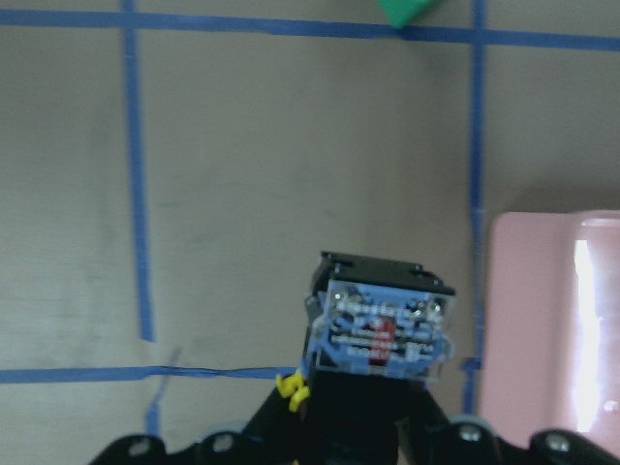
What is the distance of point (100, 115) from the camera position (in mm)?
294

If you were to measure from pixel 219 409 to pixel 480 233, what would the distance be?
0.758 feet

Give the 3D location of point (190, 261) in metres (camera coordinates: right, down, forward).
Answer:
(-0.084, 0.019, 0.313)

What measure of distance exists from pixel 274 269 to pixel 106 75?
170 mm

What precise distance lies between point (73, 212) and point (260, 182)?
4.97 inches

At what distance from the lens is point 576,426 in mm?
350

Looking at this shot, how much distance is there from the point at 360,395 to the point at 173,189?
221 mm

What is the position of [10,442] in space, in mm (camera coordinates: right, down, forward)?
(-214, 148, 316)

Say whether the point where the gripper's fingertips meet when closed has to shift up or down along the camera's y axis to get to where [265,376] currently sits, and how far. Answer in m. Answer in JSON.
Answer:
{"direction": "down", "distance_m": 0.047}

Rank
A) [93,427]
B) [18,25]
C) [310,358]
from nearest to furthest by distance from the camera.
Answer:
[310,358] → [18,25] → [93,427]

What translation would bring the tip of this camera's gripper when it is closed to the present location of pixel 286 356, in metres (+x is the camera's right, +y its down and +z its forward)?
(-0.030, 0.032, 0.169)

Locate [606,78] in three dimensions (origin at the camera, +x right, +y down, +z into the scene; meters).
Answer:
(0.216, -0.113, 0.327)

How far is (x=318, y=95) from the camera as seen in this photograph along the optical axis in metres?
0.31

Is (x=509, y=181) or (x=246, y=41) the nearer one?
(x=246, y=41)

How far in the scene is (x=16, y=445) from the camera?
31.7cm

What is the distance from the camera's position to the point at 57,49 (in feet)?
0.94

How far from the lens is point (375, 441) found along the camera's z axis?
0.13 meters

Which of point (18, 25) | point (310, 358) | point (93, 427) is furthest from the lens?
point (93, 427)

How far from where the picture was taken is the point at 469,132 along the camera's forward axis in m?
0.32

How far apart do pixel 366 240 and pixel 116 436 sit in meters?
0.23

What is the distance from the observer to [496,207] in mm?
330

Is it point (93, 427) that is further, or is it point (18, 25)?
point (93, 427)

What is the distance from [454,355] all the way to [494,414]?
2.26 inches

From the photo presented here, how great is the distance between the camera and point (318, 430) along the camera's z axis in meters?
0.13

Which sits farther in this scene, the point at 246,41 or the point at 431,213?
the point at 431,213

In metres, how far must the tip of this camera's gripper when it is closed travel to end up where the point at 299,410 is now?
0.03

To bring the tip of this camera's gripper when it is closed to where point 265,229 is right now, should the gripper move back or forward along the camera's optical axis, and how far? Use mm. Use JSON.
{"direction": "forward", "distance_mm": 155}
